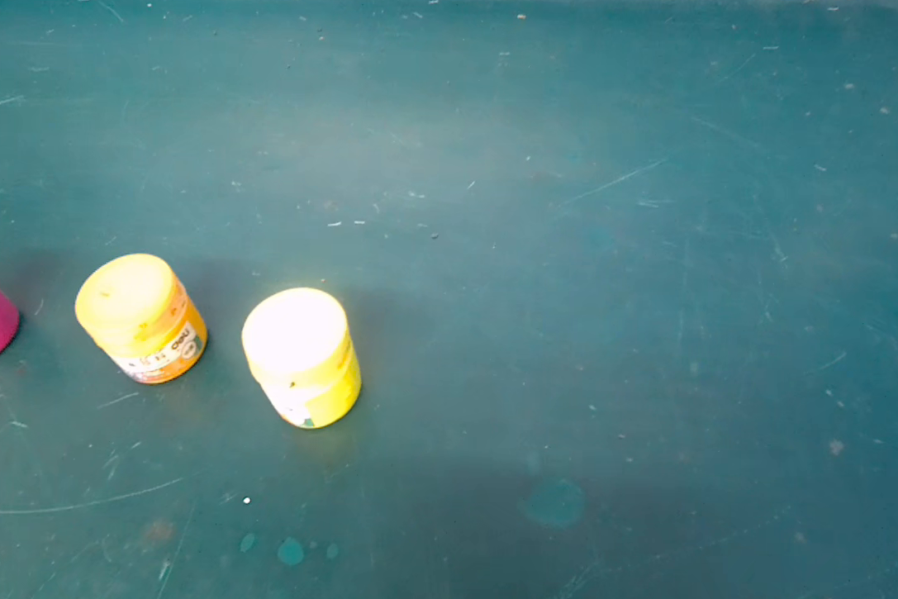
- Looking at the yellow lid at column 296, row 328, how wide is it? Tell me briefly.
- Roughly 3.4 centimeters.
